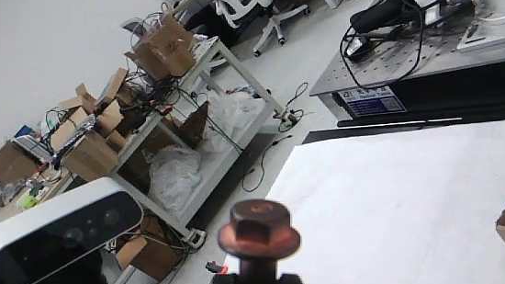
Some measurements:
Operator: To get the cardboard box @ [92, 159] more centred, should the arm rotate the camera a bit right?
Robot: no
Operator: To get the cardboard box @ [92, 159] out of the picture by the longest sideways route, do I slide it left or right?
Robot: right
